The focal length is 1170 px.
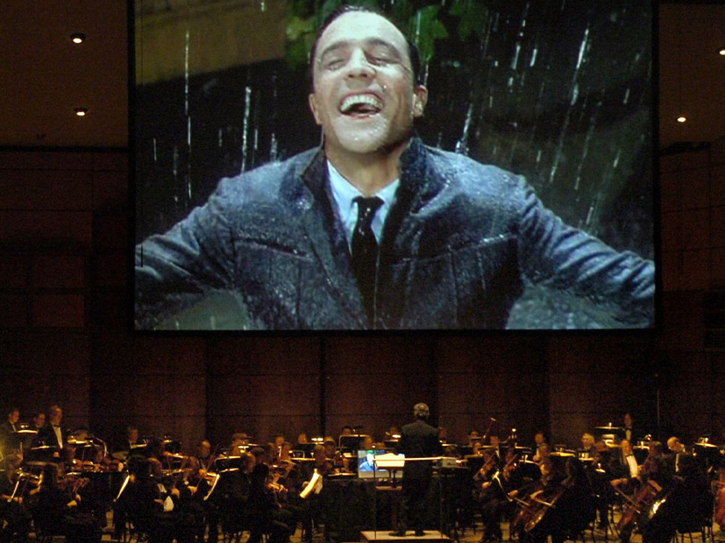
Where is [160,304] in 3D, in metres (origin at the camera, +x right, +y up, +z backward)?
(-1.98, -0.32, -11.53)

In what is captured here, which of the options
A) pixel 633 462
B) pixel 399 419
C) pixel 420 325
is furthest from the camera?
pixel 399 419

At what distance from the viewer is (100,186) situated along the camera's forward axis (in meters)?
18.7

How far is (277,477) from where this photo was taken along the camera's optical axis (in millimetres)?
12711

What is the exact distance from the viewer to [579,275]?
11.8m

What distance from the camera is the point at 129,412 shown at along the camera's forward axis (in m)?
18.5

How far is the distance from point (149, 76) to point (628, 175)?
4903 millimetres

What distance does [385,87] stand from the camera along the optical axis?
11734 millimetres

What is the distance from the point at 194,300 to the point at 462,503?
399 centimetres

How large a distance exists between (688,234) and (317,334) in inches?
352

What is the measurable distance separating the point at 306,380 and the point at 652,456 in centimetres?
763

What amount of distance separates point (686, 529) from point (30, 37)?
9.48m

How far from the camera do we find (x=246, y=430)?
1844cm

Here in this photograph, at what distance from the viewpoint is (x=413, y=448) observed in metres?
11.5

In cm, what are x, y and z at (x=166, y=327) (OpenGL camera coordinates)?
(-193, -55, -1153)

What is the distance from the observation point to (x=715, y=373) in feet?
58.2

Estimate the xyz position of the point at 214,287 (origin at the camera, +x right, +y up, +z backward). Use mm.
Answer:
(-1458, -160, -11543)

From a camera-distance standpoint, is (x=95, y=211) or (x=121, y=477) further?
(x=95, y=211)

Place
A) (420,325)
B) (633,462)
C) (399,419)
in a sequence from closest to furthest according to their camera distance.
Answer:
(420,325)
(633,462)
(399,419)

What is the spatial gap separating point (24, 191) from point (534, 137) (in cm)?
980

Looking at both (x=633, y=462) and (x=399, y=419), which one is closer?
(x=633, y=462)

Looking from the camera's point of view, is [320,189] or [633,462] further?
[633,462]

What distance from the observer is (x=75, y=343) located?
60.1 feet
